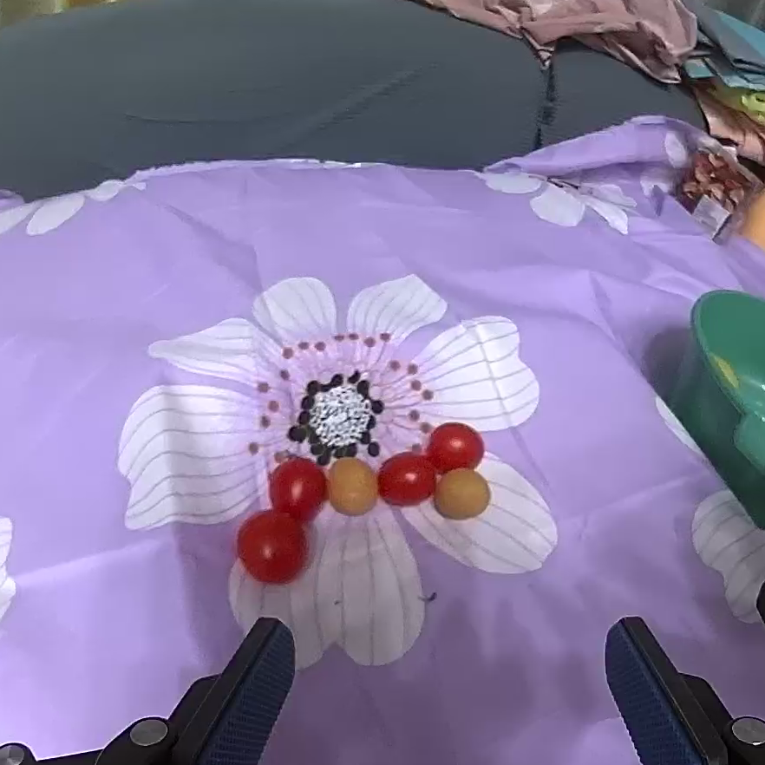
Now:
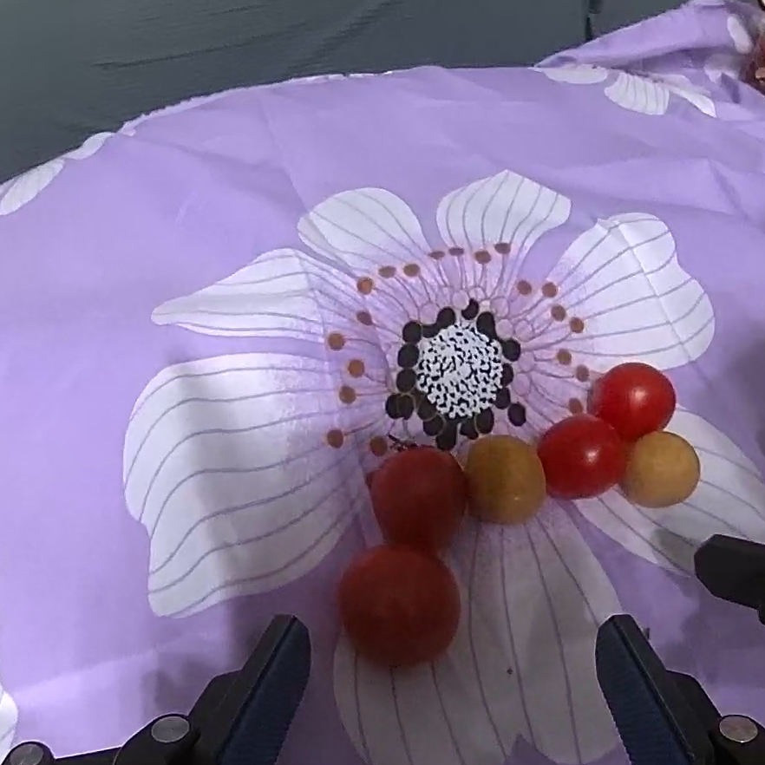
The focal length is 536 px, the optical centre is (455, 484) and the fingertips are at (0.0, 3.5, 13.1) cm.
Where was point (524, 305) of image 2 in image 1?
[392, 378]
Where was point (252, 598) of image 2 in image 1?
[189, 524]
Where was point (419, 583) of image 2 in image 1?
[288, 539]
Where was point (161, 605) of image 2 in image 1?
[133, 524]
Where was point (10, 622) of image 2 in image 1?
[22, 531]
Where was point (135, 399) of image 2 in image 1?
[132, 403]
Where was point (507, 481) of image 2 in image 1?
[352, 488]
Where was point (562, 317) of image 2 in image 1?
[418, 388]
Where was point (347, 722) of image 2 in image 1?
[234, 609]
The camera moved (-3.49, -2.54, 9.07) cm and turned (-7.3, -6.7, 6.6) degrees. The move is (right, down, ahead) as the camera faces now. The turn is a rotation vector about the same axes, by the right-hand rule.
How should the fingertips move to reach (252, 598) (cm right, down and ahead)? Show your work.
In image 1: (189, 524)
Lens distortion: noticeable, but triangulation still works here
Without the rotation = (189, 524) rotated by (7.3, 6.7, -6.6) degrees = (266, 481)
Parallax in y = 481 - 598 = -117 px
Pixels from centre = 481 - 484 = -3 px
Depth = (focal length * move down - pixels from centre * move ahead) / parallax = (536 * (-2.54) - (-3) * 9.07) / (-117) = (-1361.44 - (-27.21)) / (-117) = -1334.23 / (-117) = 11.4 cm
Right of the camera ~ -4.6 cm
Down from the camera ~ 2.6 cm
Offset = (right, down, depth) - fingertips = (-4.6, 2.6, 11.4) - (0.0, 3.5, 13.1) = (-4.6, -0.9, -1.7) cm
Between the fingers? maybe
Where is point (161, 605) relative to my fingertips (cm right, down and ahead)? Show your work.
In image 1: (133, 524)
Lens distortion: noticeable, but triangulation still works here
Without the rotation = (133, 524) rotated by (7.3, 6.7, -6.6) degrees = (217, 486)
Parallax in y = 486 - 605 = -119 px
Pixels from centre = 486 - 484 = 2 px
Depth = (focal length * move down - pixels from centre * move ahead) / parallax = (536 * (-2.54) - 2 * 9.07) / (-119) = (-1361.44 - 18.14) / (-119) = -1379.58 / (-119) = 11.6 cm
Right of the camera ~ -7.3 cm
Down from the camera ~ 3.0 cm
Offset = (right, down, depth) - fingertips = (-7.3, 3.0, 11.6) - (0.0, 3.5, 13.1) = (-7.3, -0.5, -1.5) cm
Between the fingers? no
